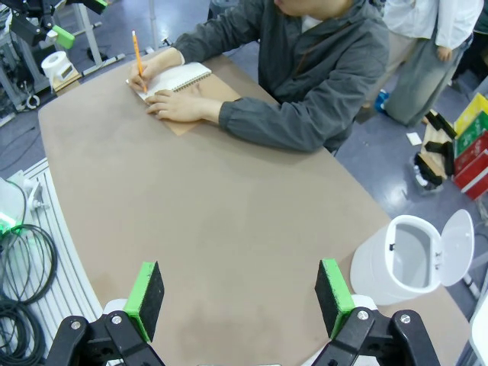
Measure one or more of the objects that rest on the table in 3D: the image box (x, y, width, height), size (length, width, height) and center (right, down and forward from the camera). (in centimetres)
white trash bin: [351, 210, 123, 95], [13.8, 13.5, 23.1], [27.5, 12.7, 39.9] cm

